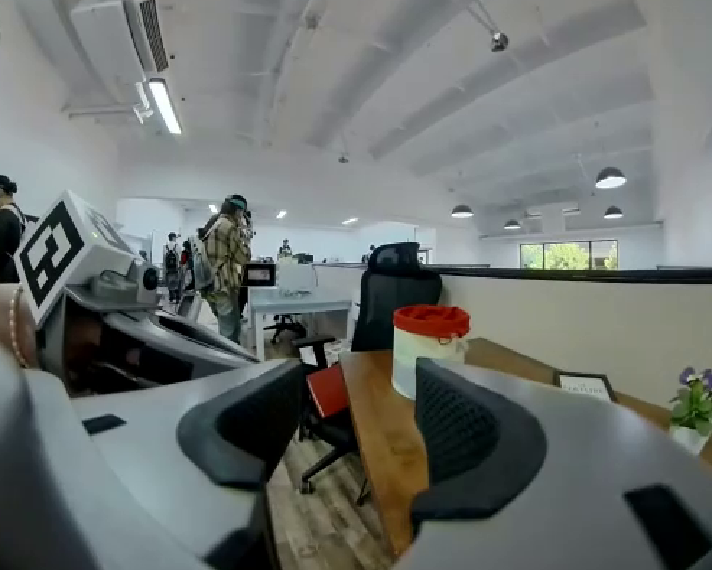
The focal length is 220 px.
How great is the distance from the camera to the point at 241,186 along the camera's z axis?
3770 mm

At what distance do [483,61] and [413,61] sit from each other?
961mm

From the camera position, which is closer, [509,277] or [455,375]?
[455,375]

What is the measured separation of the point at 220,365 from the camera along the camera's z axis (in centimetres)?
11.9

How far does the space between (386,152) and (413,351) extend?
184.26 inches

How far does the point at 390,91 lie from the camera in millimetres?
2488

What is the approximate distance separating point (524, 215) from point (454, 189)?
2.185 meters

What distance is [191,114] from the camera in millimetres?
2319

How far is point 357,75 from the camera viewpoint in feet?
7.099

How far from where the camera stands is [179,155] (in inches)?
120.69

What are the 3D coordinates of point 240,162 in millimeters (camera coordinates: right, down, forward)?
(-2317, -2363, 3585)

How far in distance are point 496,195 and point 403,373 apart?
259.53 inches

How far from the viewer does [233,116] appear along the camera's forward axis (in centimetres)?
259.6

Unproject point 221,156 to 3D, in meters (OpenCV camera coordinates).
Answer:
(-2.670, -2.435, 3.410)

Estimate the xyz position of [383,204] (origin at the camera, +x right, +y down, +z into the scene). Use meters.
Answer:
(0.662, -1.927, 4.948)

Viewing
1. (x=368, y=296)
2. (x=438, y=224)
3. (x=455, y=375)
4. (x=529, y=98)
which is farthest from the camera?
(x=438, y=224)

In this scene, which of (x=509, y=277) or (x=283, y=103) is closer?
(x=509, y=277)

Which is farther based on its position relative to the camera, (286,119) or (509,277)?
(286,119)

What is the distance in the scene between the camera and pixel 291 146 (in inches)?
152.27

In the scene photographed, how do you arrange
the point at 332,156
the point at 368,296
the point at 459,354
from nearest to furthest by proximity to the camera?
the point at 459,354 < the point at 368,296 < the point at 332,156

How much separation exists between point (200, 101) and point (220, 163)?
141.7 cm

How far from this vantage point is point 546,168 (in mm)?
3580

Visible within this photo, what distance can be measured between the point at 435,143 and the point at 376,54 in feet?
7.880
